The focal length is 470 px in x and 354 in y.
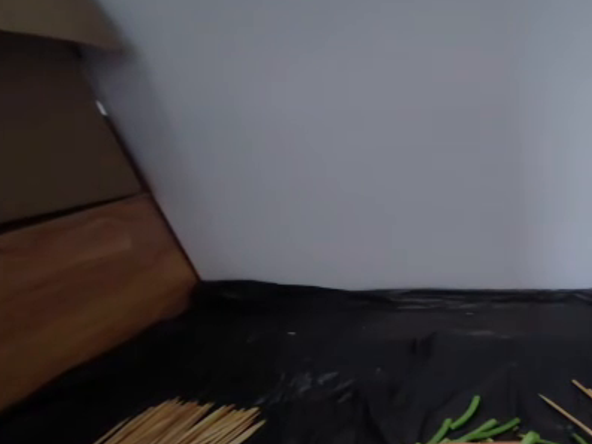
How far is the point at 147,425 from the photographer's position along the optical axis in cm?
45.0

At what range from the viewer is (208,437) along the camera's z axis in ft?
1.38

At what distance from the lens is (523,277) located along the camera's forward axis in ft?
1.99

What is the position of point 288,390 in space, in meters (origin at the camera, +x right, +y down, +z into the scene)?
(-0.018, 0.215, 0.472)

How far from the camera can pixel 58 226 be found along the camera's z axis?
618mm

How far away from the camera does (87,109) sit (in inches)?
27.14

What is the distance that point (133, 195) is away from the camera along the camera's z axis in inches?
27.92

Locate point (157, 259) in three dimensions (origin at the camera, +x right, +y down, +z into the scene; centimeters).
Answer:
(-16.6, 7.1, 73.4)

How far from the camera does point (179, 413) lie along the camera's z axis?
1.524ft

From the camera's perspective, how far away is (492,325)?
52.7 cm

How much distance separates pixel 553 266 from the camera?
0.59 meters
